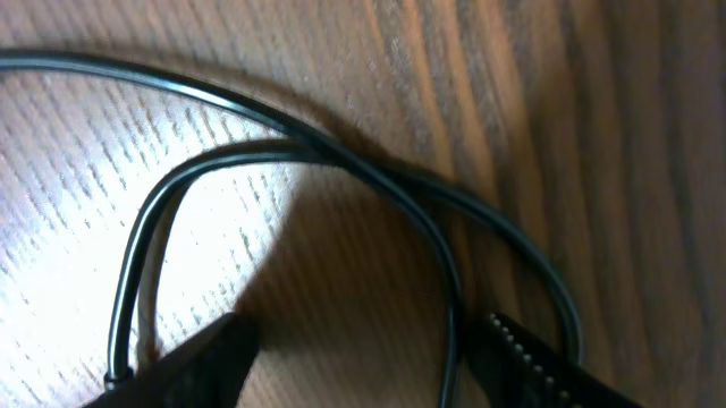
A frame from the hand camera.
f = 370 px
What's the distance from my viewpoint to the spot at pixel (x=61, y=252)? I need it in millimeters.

Roughly 93 mm from the viewpoint.

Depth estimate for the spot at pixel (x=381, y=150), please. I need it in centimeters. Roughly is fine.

9 cm, roughly.

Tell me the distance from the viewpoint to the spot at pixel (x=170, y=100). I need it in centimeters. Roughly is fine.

8 cm or so.

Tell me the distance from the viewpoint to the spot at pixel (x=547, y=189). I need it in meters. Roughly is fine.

Somewhere near 0.09 m.

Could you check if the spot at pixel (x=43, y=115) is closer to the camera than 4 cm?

No

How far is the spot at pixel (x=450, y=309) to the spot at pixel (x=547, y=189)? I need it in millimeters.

Approximately 38 mm.

